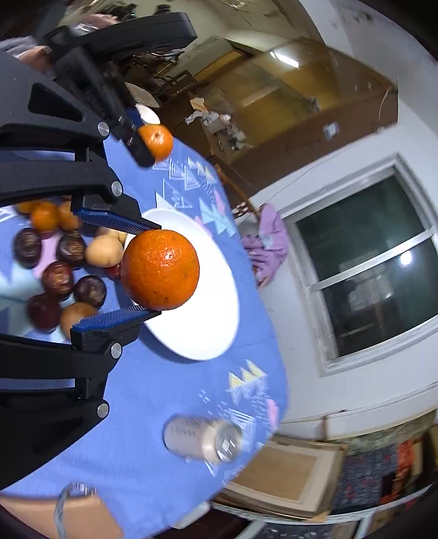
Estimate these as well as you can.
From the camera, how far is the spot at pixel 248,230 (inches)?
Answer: about 58.2 inches
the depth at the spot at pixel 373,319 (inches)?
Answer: about 39.4 inches
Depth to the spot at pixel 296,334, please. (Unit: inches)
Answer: about 47.3 inches
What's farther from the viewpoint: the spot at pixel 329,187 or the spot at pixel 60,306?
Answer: the spot at pixel 329,187
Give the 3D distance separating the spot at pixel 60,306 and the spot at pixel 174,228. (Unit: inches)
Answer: about 10.0 inches
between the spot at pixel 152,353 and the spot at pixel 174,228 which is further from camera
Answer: the spot at pixel 174,228
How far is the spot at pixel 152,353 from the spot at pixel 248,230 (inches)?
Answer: about 52.7 inches
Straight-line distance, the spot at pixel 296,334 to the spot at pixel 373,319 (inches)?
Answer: about 21.7 inches
